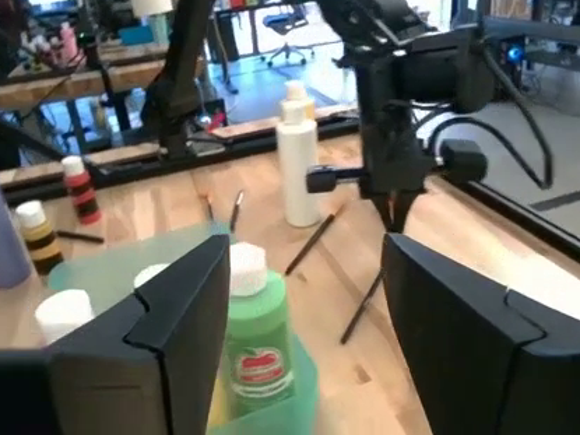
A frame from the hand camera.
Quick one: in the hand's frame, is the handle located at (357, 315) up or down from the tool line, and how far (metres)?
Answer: Shift 0.225 metres down.
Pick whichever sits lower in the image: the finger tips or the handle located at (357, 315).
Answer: In the image, the handle located at (357, 315) appears lower than the finger tips.
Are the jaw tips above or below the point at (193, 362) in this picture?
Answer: In the picture, the jaw tips are above the point at (193, 362).
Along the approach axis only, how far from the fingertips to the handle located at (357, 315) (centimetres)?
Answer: 27.5 centimetres in the pointing direction.
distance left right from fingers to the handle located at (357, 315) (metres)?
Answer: It's 0.071 metres right.
